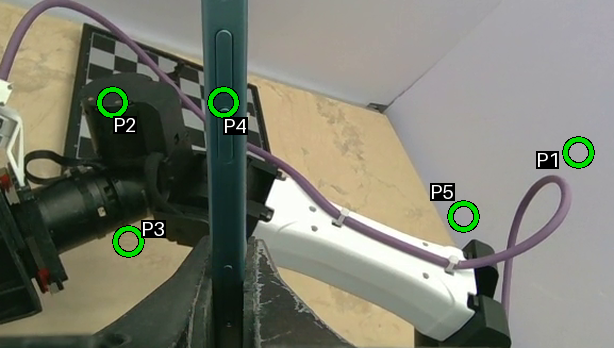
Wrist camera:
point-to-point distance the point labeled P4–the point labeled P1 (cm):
91.9
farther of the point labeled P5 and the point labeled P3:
point labeled P5
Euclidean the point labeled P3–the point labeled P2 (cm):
26.2
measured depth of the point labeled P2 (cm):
30.7
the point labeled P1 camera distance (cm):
86.2
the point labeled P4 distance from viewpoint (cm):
8.8
